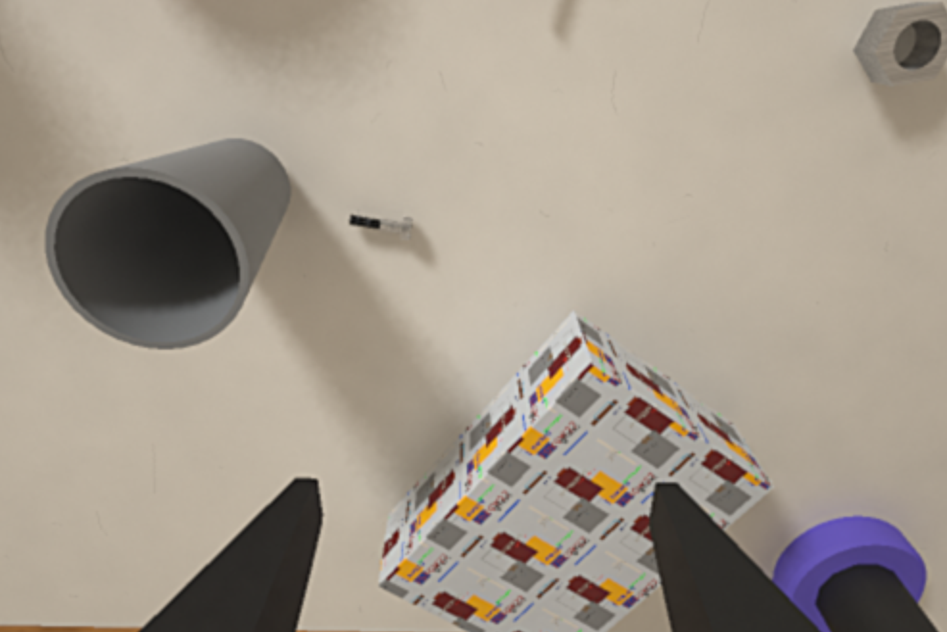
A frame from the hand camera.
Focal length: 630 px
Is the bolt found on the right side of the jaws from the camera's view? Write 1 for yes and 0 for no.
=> 0
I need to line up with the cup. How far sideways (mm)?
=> 139 millimeters to the left
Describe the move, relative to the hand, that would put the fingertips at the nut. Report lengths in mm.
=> 195 millimeters to the right / 60 millimeters up / 202 millimeters forward
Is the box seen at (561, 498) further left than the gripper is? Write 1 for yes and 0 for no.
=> 0
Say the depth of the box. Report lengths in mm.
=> ~317 millimeters
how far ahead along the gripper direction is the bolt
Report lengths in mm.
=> ~185 millimeters
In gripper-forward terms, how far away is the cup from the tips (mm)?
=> ~151 millimeters
